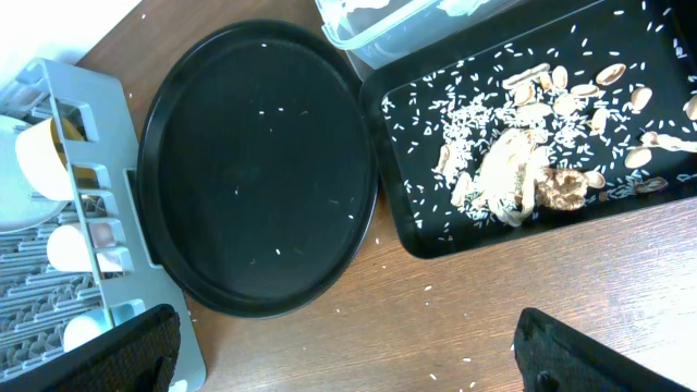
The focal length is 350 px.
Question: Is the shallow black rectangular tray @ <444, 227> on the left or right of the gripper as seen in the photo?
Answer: right

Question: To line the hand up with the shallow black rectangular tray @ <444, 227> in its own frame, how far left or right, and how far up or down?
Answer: right: 4 inches and down: 4 inches

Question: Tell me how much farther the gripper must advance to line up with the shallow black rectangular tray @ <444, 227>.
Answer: 9 inches

